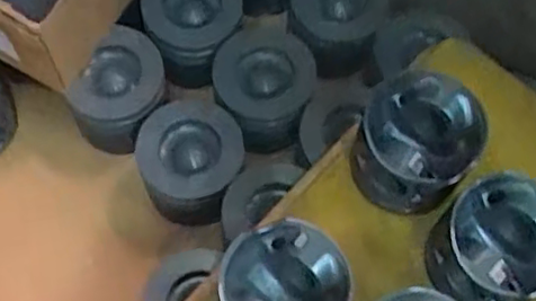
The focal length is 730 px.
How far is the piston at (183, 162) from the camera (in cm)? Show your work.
Edges: (189, 98), (189, 225)
Real span ≈ 11.2 cm
Apparent span = 225 - 98 = 127 px
Distance from the camera = focal length * real span / apparent span = 730 * 11.2 / 127 = 64.4 cm
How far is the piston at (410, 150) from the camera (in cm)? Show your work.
Edges: (416, 69), (416, 214)
Real span ≈ 11.3 cm
Apparent span = 214 - 69 = 145 px
Distance from the camera = focal length * real span / apparent span = 730 * 11.3 / 145 = 56.9 cm
